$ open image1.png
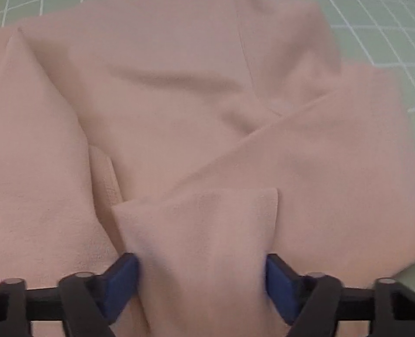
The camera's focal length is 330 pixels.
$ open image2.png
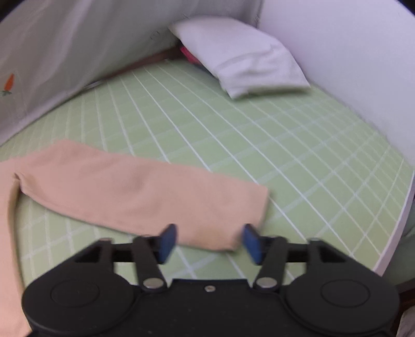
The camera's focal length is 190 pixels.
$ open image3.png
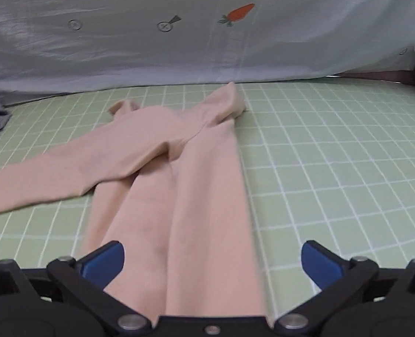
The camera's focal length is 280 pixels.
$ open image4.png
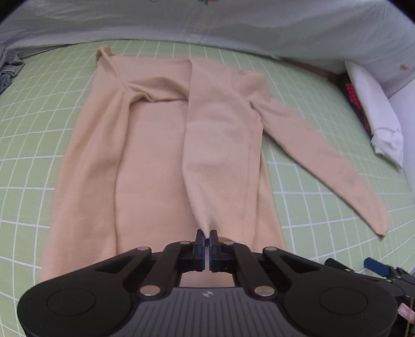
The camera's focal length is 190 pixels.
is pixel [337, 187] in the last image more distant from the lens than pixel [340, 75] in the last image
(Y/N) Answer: N.
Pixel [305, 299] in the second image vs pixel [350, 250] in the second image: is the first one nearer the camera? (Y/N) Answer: Y.
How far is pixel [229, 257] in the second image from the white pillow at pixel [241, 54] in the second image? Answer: Approximately 38.1 centimeters.
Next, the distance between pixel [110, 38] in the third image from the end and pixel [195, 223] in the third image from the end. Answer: Approximately 47.8 centimeters.
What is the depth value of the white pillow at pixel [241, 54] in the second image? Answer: Approximately 34.3 centimeters.
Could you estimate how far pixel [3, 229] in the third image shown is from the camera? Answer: Approximately 27.5 centimeters.
